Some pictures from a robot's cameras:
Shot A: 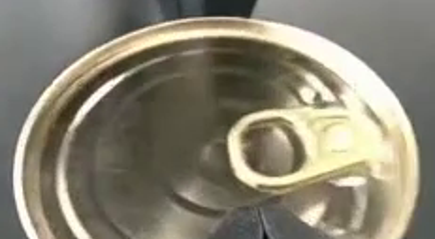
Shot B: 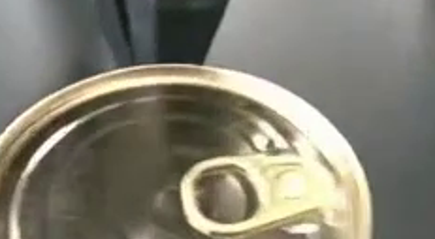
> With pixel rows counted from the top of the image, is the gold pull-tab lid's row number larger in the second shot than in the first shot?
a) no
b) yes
b)
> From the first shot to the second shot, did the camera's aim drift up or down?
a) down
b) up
b)
